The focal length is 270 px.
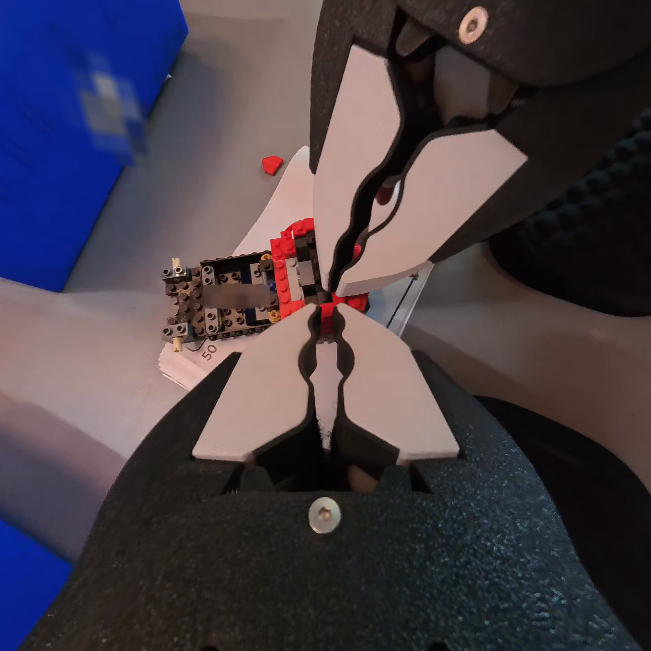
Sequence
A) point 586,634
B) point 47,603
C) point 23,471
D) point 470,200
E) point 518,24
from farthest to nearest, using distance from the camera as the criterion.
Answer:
point 23,471 → point 47,603 → point 470,200 → point 518,24 → point 586,634

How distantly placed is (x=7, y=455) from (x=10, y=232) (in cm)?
13.4

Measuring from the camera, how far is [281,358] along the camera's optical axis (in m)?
0.09

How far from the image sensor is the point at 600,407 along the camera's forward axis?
15.8cm

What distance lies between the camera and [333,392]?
168 mm

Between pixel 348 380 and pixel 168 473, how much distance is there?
0.165 ft

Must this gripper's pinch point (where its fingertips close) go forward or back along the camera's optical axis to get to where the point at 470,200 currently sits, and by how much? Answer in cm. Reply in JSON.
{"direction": "back", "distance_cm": 5.7}

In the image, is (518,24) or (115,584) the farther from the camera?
(518,24)

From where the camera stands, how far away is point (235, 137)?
22.7 cm

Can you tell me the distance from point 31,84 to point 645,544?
38.2 cm

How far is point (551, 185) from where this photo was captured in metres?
0.07

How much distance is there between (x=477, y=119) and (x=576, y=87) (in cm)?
2.8

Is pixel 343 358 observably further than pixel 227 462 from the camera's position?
Yes

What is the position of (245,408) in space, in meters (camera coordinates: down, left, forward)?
(0.023, 0.022, 0.075)

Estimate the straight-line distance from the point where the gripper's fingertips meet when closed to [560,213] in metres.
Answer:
0.16

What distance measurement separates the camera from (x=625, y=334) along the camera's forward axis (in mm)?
169

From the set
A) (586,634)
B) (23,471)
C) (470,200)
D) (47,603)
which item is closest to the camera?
(586,634)

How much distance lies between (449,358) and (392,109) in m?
0.13

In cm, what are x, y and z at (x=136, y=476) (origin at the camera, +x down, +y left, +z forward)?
(3.3, 4.2, 6.0)

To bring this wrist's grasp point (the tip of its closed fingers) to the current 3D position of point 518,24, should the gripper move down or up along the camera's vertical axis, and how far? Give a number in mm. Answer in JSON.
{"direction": "up", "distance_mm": 60}

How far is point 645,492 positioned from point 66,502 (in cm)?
30.8

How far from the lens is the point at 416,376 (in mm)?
84

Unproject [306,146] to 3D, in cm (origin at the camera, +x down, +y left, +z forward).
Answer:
(-14.4, 1.5, 22.0)

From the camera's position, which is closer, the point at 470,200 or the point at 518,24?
the point at 518,24

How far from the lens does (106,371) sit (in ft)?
0.58

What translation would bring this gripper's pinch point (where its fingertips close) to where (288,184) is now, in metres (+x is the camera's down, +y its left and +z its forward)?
(-0.097, 0.028, 0.062)

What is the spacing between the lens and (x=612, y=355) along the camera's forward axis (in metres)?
0.17
